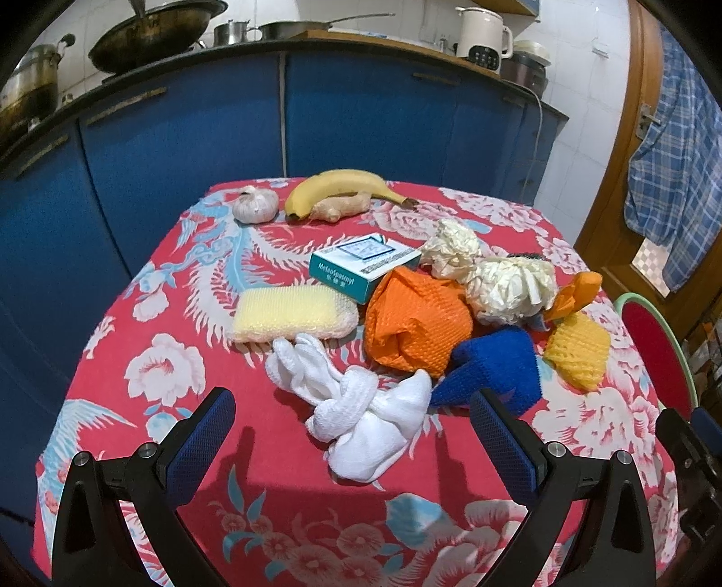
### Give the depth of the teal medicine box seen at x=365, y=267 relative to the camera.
Seen from the camera, the teal medicine box seen at x=365, y=267 lies at a depth of 18.8 cm.

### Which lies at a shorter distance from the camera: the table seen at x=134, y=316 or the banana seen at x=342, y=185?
Weighing the table seen at x=134, y=316 against the banana seen at x=342, y=185 for camera distance, the nearer is the table.

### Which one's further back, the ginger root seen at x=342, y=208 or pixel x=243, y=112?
Looking at the ginger root seen at x=342, y=208 and pixel x=243, y=112, the one further back is pixel x=243, y=112.

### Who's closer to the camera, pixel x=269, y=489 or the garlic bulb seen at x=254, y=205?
Looking at pixel x=269, y=489 and the garlic bulb seen at x=254, y=205, what sits nearer the lens is pixel x=269, y=489.

